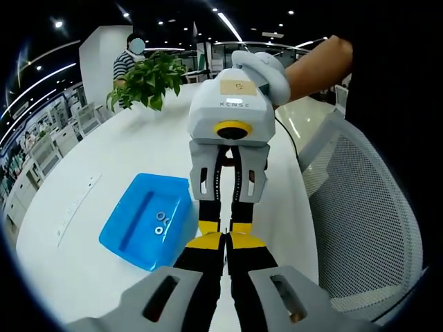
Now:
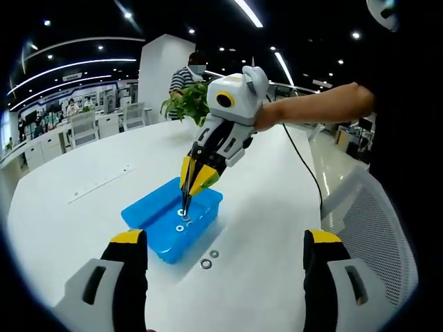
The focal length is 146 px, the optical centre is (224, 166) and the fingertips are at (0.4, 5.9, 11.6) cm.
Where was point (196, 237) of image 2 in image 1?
[178, 234]
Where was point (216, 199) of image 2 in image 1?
[184, 185]
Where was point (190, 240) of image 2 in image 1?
[173, 239]
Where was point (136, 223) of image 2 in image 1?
[115, 244]
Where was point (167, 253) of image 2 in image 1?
[155, 268]
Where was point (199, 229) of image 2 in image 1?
[178, 224]
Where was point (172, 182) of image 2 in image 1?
[135, 181]
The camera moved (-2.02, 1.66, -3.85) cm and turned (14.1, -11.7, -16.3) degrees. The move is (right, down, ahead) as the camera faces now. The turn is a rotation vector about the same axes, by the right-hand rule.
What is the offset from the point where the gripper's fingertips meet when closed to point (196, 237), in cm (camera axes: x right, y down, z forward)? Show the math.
Same point in image 1: (178, 234)
Lens distortion: significant, but it mostly cancels in the depth
Without the rotation = (178, 234) rotated by (-14.1, 11.7, 16.3) degrees = (181, 264)
Shift in y = 264 - 237 = 27 px
Pixels from centre = 264 - 166 = 98 px
Depth = (focal length * move down - pixels from centre * move ahead) / shift = (146 * 1.66 - 98 * (-3.85)) / 27 = (242.36 - (-377.3)) / 27 = 619.66 / 27 = 23.0 cm
Right of the camera: about -4.9 cm
Down from the camera: about 12.3 cm
From the fingertips = (right, down, depth) - fingertips = (-4.9, 12.3, 23.0) - (0.4, 5.9, 11.6) = (-5.3, 6.4, 11.4) cm
Between the fingers? no
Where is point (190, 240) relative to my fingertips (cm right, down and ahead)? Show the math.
Same point in image 1: (173, 239)
Lens distortion: significant, but it mostly cancels in the depth
Without the rotation = (173, 239) rotated by (-14.1, 11.7, 16.3) degrees = (174, 268)
Shift in y = 268 - 240 = 28 px
Pixels from centre = 268 - 166 = 102 px
Depth = (focal length * move down - pixels from centre * move ahead) / shift = (146 * 1.66 - 102 * (-3.85)) / 28 = (242.36 - (-392.7)) / 28 = 635.06 / 28 = 22.7 cm
Right of the camera: about -5.9 cm
Down from the camera: about 12.8 cm
From the fingertips = (right, down, depth) - fingertips = (-5.9, 12.8, 22.7) - (0.4, 5.9, 11.6) = (-6.3, 6.9, 11.1) cm
Between the fingers? no
